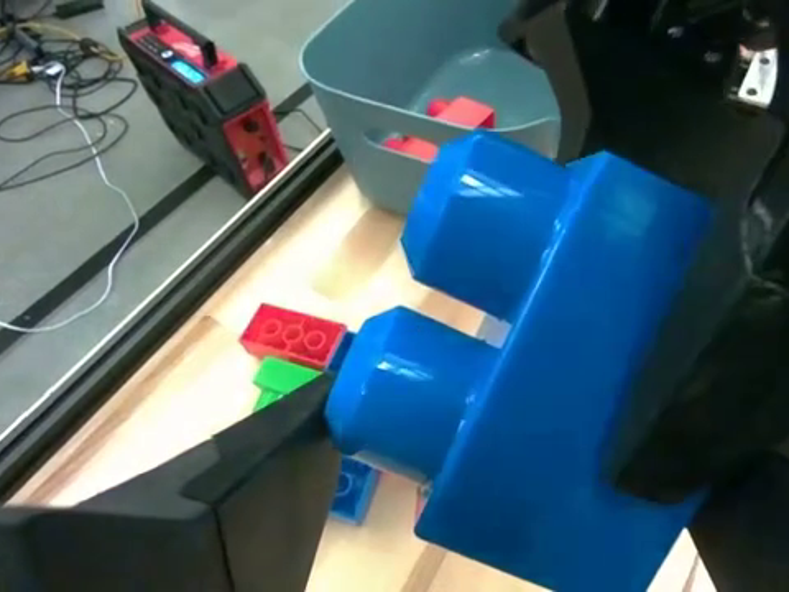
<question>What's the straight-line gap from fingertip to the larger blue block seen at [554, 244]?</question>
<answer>~46 millimeters</answer>
